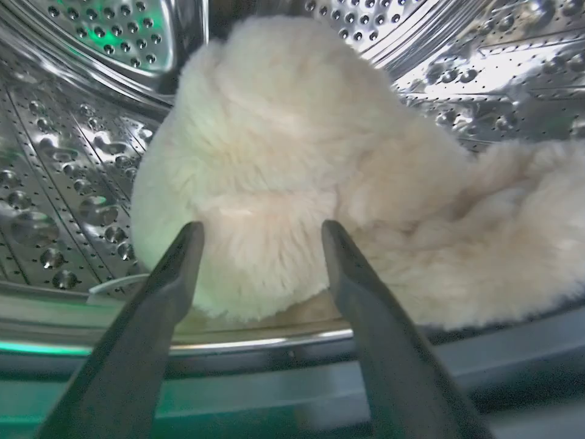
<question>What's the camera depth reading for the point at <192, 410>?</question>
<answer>Approx. 9 centimetres</answer>
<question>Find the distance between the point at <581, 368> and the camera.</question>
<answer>Approx. 9 centimetres</answer>
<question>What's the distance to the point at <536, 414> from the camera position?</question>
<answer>Approx. 9 centimetres</answer>
